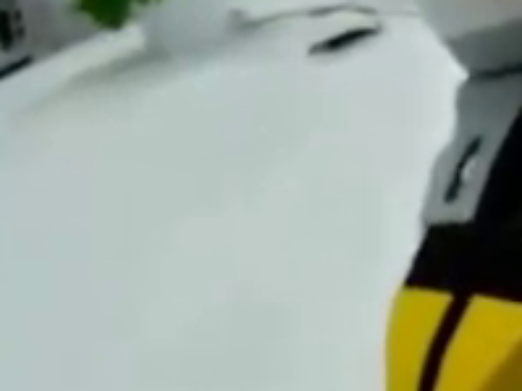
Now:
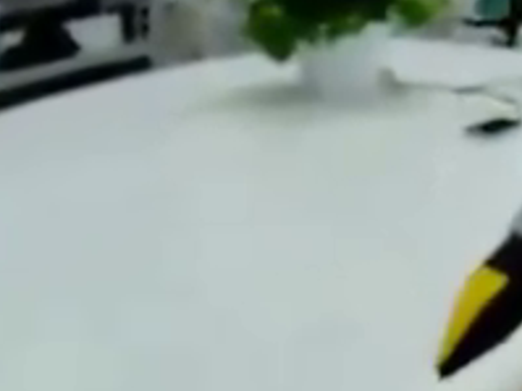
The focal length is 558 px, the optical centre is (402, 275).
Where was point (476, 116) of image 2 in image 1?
[325, 33]
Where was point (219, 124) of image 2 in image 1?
[58, 110]
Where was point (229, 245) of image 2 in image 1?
[28, 240]
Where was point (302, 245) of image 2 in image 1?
[98, 220]
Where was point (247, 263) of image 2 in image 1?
[39, 256]
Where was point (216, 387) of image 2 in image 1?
out of view
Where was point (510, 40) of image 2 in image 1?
out of view
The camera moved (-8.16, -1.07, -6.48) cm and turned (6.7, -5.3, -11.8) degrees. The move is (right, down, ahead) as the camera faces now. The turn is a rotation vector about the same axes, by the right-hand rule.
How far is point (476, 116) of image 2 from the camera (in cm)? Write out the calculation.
In image 1: (325, 33)
Lens distortion: too large to triangulate
Estimated depth ≈ 80.9 cm
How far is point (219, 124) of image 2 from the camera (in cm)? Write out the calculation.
In image 1: (58, 110)
Lens distortion: too large to triangulate
Estimated depth ≈ 70.2 cm
